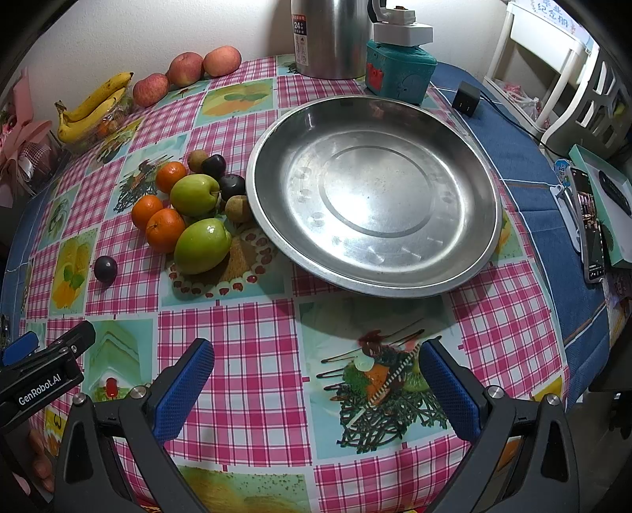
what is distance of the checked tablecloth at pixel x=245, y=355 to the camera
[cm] 16.6
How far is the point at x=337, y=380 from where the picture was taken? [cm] 15.3
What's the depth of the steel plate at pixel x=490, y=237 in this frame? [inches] 6.5
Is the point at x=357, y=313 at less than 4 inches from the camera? nope
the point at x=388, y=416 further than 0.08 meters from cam yep
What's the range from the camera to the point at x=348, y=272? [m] 0.180
